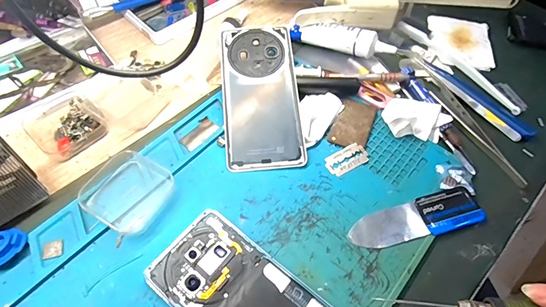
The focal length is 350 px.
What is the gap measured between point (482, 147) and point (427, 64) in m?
0.116

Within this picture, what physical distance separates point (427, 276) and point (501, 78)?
0.260 meters

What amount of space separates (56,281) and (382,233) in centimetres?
26.0

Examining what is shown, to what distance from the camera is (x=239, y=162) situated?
0.329 m

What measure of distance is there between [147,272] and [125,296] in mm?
22

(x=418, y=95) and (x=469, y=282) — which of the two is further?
(x=418, y=95)

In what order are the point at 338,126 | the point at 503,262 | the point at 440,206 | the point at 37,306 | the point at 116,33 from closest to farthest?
the point at 37,306, the point at 440,206, the point at 338,126, the point at 116,33, the point at 503,262

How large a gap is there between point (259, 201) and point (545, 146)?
29.2 cm

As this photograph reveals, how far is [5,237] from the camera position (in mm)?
275

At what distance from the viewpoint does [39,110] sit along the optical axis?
0.352m

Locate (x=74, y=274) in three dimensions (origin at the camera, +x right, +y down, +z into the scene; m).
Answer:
(-0.152, 0.092, 0.270)

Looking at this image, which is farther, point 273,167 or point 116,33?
point 116,33

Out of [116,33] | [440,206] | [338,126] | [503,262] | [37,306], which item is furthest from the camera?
[503,262]

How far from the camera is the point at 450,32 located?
43.8cm

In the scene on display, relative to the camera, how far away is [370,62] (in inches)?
15.98

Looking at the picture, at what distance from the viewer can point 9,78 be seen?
1.227 ft

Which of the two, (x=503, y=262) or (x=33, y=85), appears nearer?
(x=33, y=85)

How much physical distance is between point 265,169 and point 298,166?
1.24 inches

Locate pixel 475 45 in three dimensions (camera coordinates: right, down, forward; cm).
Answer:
(24.9, -13.3, 43.5)

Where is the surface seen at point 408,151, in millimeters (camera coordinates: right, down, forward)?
(133, -2, 347)

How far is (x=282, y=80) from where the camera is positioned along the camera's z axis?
0.360 m

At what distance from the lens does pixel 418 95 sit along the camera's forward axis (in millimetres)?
380

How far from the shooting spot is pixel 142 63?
402 mm
